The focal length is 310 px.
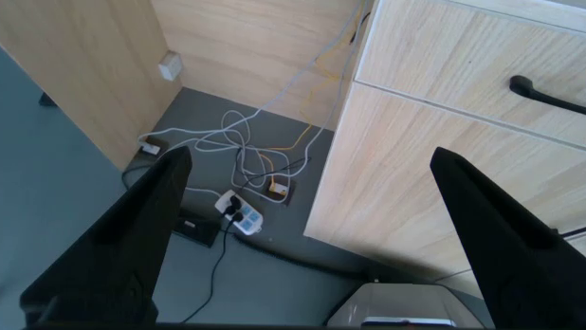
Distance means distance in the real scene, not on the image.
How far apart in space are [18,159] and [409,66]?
4.238ft

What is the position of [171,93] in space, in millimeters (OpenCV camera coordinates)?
(-458, -270, 1188)

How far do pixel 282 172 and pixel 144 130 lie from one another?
509 mm

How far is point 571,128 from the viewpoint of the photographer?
1.178 feet

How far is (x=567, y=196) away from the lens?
0.46 m

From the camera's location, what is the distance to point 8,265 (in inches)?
36.04

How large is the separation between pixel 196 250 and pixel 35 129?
2.512 feet

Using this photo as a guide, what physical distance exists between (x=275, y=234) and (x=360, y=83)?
703 millimetres

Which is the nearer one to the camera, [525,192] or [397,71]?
[397,71]

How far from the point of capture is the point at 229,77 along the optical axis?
1.12 metres

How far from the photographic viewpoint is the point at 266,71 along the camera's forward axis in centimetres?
104.1

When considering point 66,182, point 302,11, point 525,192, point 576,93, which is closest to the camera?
point 576,93

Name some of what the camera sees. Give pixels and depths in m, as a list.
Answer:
- power strip (248,223): 1.006 m
- drawer handle (555,101): 0.319 m

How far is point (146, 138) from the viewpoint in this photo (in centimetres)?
112.9

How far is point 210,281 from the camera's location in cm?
93.5

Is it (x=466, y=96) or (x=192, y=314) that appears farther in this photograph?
(x=192, y=314)

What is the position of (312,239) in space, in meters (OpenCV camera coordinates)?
(0.064, 0.239, 1.010)

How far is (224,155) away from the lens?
111.9 centimetres
